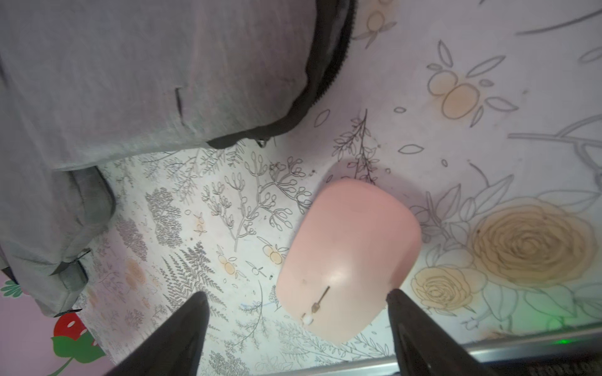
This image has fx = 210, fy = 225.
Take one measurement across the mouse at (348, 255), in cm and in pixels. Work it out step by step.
Real size ~ 9.2 cm
Opposite edges: (304, 326), (389, 193)
Apparent size = sqrt((389 - 304)**2 + (326 - 193)**2) = 158 px
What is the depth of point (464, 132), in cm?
8.8
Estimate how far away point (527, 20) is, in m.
0.071
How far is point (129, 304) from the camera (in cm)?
33.0
